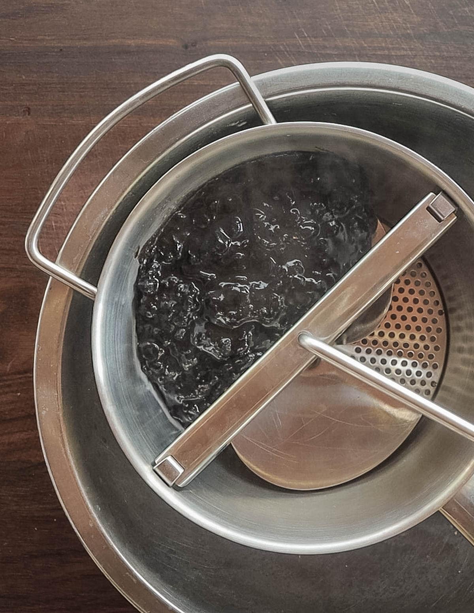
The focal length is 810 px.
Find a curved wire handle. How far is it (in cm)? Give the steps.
Position in the image: (102, 131)
Edge pixels: (27, 252), (231, 56)
Span in the image = √((231 - 27)² + (252 - 56)²) = 283 px
True span ≈ 13.0 cm
Distance = focal length · true span / span in the image = 810 · 13.0 / 283 = 37.2 cm
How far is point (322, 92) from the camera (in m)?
0.395
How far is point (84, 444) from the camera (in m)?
0.413
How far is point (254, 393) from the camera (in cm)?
38.2
